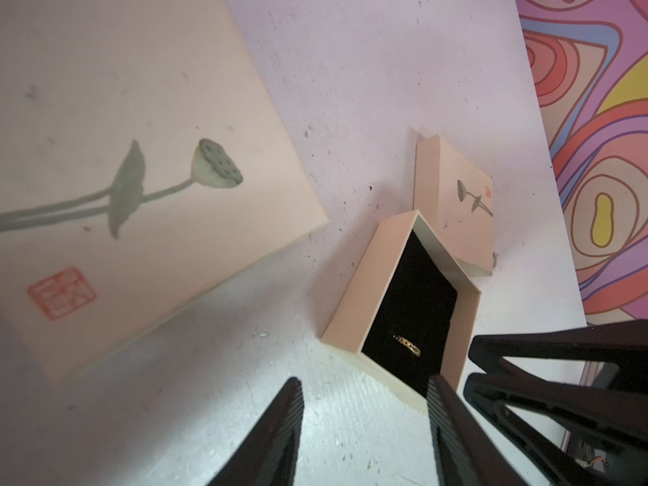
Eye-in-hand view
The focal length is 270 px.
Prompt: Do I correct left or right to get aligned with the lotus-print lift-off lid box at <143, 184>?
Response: left

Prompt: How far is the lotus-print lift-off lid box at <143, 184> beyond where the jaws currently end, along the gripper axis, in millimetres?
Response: 12

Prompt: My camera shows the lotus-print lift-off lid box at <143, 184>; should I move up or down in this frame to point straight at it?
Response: up

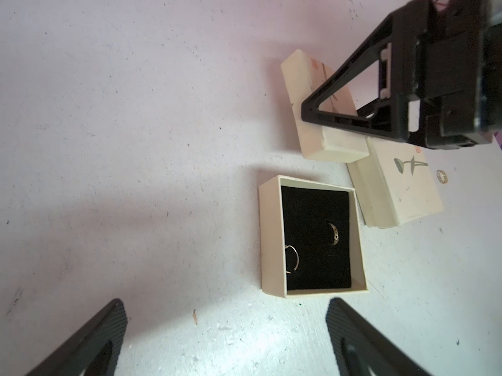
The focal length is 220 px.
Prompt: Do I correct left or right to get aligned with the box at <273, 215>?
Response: right

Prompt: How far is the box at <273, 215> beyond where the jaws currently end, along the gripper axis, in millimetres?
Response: 87

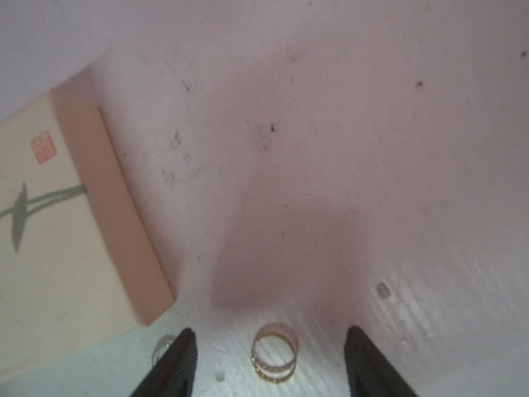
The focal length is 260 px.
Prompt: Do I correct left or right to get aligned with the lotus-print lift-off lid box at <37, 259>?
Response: left

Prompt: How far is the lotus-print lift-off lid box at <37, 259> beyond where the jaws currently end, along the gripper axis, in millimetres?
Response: 16

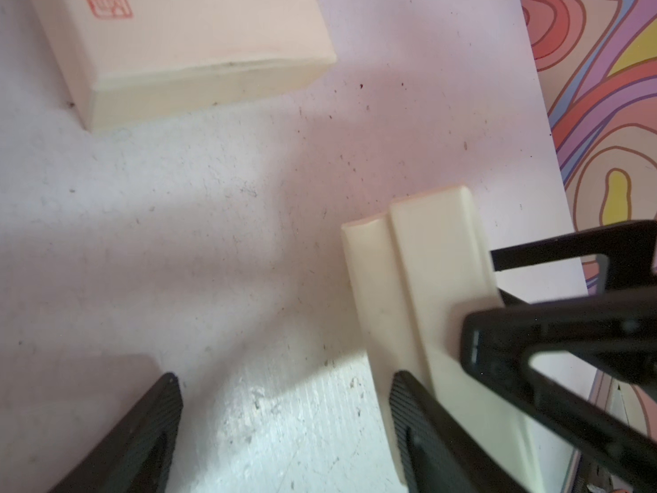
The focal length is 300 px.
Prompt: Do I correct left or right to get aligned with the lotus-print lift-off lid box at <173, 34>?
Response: left

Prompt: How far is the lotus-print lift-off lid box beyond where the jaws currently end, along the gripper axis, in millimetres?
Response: 27

